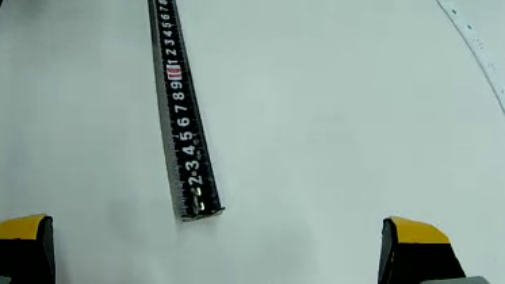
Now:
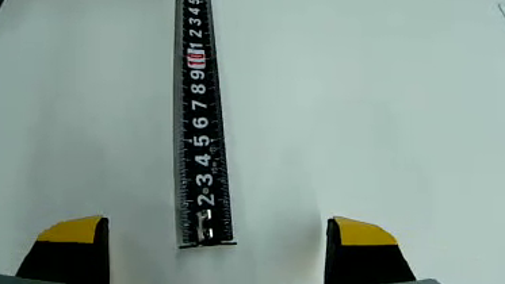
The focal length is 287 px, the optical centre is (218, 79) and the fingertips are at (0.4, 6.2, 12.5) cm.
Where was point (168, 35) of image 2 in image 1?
[147, 54]
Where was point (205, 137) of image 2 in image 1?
[188, 132]
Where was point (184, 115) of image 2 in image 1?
[170, 117]
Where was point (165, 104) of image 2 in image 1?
[151, 112]
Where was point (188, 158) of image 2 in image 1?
[178, 150]
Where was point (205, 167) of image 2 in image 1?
[191, 156]
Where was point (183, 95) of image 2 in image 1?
[167, 101]
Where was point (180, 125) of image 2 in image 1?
[168, 124]
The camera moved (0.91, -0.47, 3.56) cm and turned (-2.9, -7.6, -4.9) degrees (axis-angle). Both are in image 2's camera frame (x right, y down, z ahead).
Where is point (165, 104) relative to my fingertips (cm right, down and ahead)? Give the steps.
Match in image 1: (151, 112)
Lens distortion: small
Without the rotation = (151, 112) rotated by (2.9, 7.6, 4.9) degrees = (188, 93)
Disparity in x = 188 - 165 = 23 px
Pixels from centre = 188 - 218 = -30 px
Depth = (focal length × move right - pixels from centre × move ahead) / disparity = (287 × 0.91 - (-30) × 3.56) / 23 = (261.17 - (-106.8)) / 23 = 367.97 / 23 = 16.0 cm
Right of the camera = (x - centre x) × depth / focal length = (165 - 218) × 16.0 / 287 = -3.0 cm
Down from the camera = (y - centre y) × depth / focal length = (104 - 79) × 16.0 / 287 = 1.4 cm
Offset = (right, down, depth) - fingertips = (-3.0, 1.4, 16.0) - (0.4, 6.2, 12.5) = (-3.4, -4.8, 3.5) cm
Between the fingers? no
